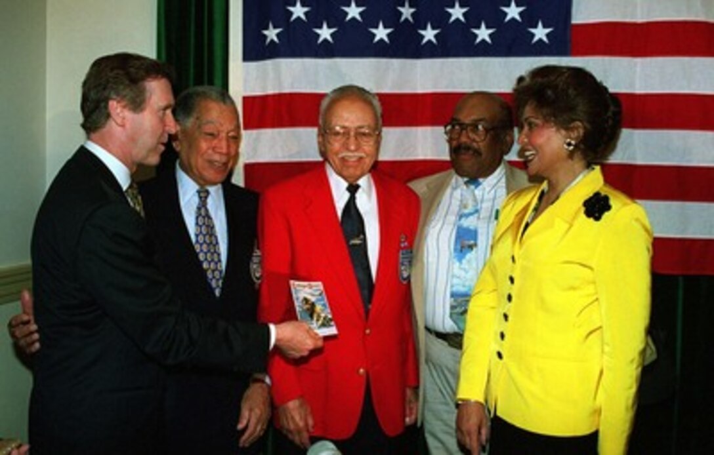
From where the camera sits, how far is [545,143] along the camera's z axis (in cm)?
212

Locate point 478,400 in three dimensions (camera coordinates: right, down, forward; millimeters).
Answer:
(414, 591, 2266)

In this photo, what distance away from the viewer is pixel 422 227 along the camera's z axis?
9.17ft

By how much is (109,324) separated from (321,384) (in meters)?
0.84

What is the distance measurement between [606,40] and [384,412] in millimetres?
2079

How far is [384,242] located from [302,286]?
388mm

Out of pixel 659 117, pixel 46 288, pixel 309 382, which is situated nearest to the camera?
pixel 46 288

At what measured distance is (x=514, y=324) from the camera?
2.12m

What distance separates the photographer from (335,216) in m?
2.48

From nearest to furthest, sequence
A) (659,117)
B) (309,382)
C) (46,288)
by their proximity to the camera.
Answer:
(46,288)
(309,382)
(659,117)

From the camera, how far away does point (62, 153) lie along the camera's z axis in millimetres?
3518

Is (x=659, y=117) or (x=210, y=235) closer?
(x=210, y=235)

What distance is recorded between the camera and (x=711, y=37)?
3.15 m

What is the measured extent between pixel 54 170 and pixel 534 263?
2.62m

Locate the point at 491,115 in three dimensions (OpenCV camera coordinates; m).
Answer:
(0.58, -0.48, 2.86)

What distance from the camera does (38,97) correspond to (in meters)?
3.40

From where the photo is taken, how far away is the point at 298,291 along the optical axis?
7.51ft

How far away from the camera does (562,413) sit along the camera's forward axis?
2018 mm

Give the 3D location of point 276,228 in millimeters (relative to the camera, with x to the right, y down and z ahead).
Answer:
(-299, 4, 2461)

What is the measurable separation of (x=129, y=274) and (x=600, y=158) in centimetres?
152

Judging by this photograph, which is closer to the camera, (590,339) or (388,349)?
(590,339)

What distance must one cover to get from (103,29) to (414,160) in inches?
70.6

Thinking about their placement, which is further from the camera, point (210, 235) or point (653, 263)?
point (653, 263)
